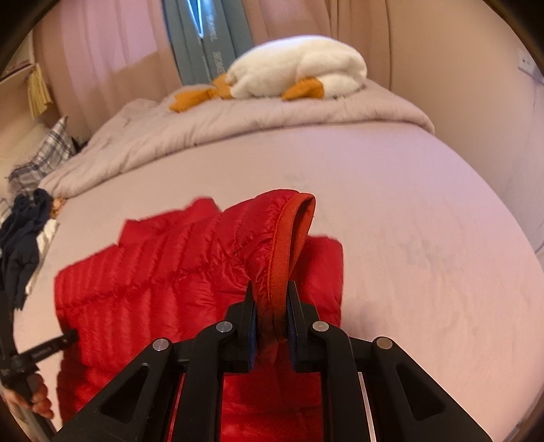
| the surface at [282, 414] depth estimate | 0.130 m |
| the surface at [142, 140] depth estimate | 0.525 m |
| the surface at [414, 266] depth estimate | 0.221 m |
| the surface at [201, 186] depth estimate | 0.398 m |
| the surface at [173, 119] depth estimate | 0.605 m |
| the surface at [385, 193] depth estimate | 0.311 m |
| depth at the surface at [388, 328] | 0.183 m |
| straight-line distance the surface at [201, 186] to the surface at [173, 119] | 0.427 m |
